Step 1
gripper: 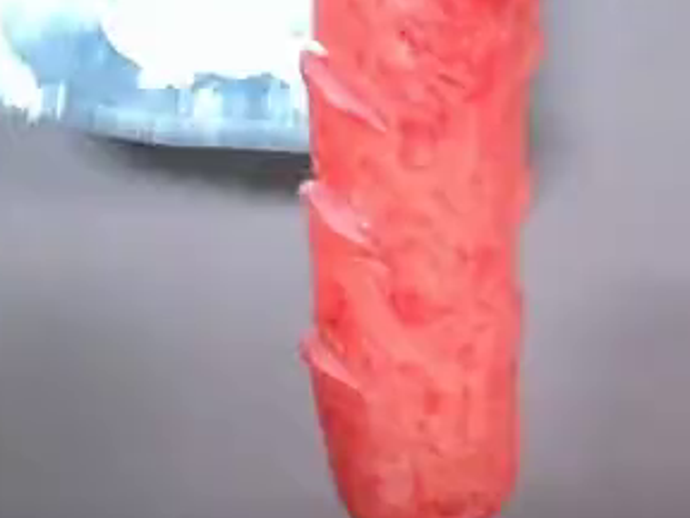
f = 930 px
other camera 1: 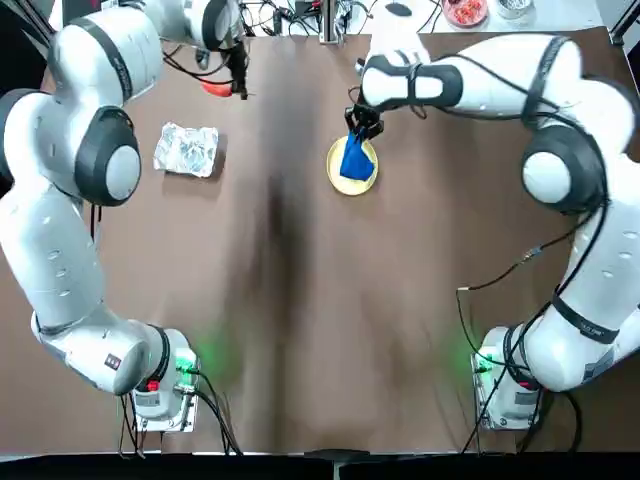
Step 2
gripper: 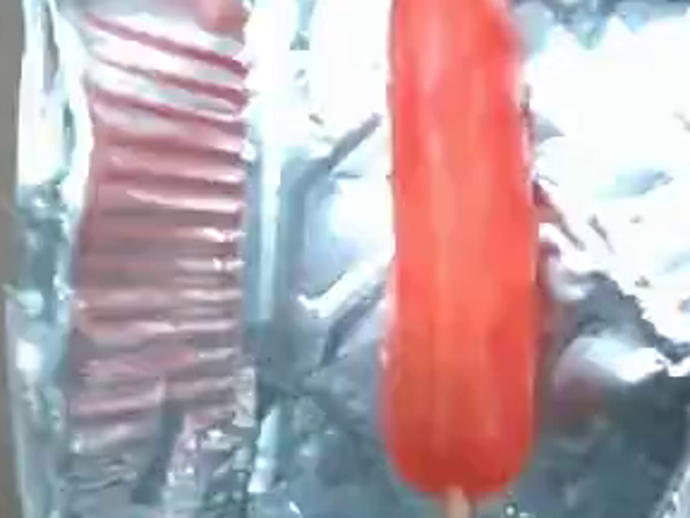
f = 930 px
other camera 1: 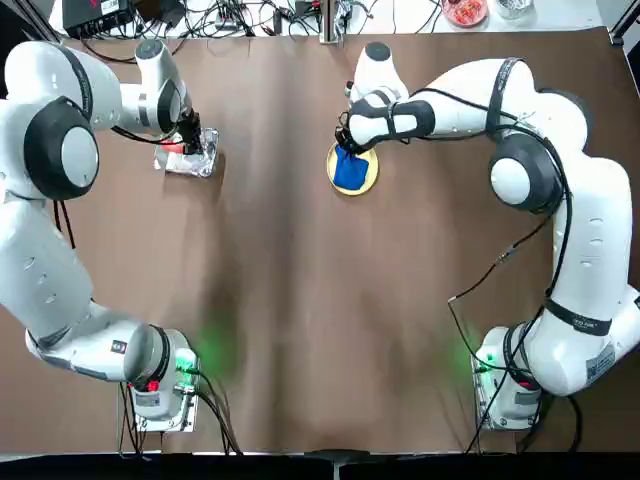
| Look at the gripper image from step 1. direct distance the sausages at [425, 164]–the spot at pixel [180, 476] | 24.9 cm |
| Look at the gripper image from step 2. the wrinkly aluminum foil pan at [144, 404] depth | 17.1 cm |
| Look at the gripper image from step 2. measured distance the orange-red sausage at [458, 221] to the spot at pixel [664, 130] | 5.0 cm |
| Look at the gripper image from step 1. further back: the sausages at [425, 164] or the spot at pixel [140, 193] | the spot at pixel [140, 193] |
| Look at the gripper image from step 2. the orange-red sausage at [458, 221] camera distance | 15.7 cm |
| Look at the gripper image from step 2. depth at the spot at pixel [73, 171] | 15.9 cm |
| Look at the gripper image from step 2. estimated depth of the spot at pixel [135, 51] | 16.7 cm |
